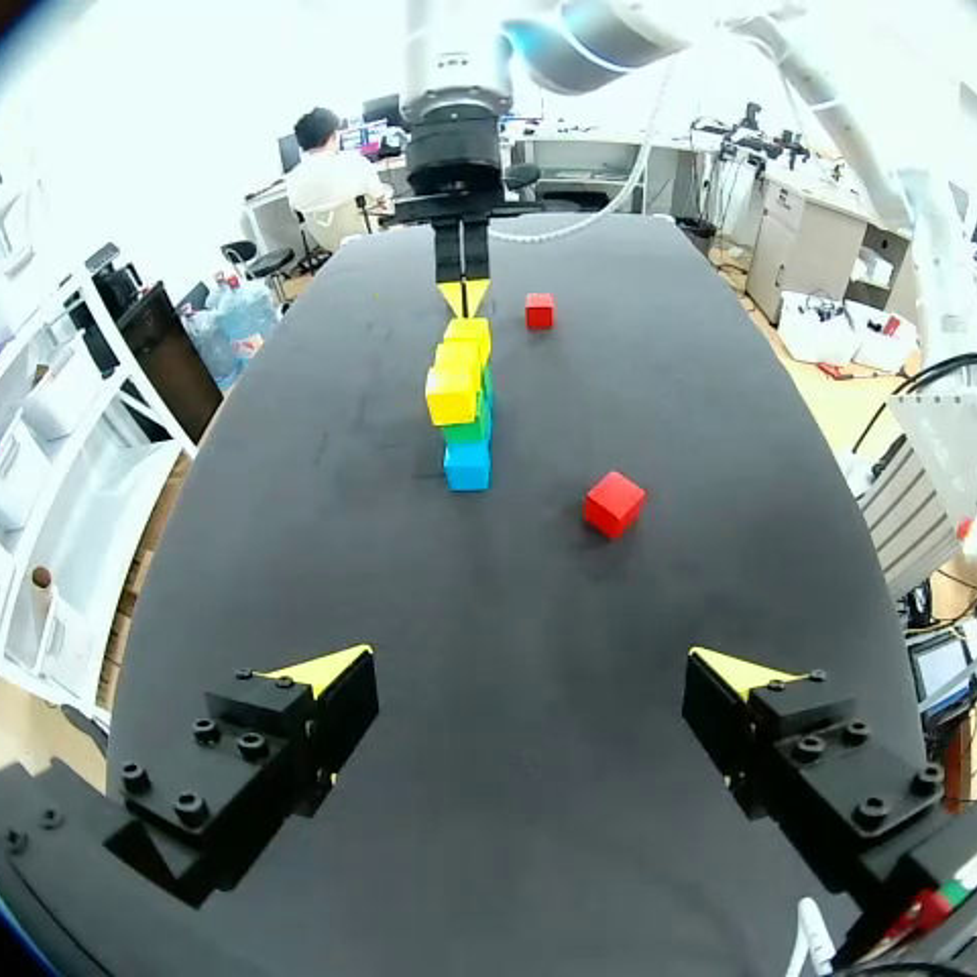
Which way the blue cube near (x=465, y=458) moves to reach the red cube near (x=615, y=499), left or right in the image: right.
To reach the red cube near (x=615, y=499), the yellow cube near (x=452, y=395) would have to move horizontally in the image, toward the right.
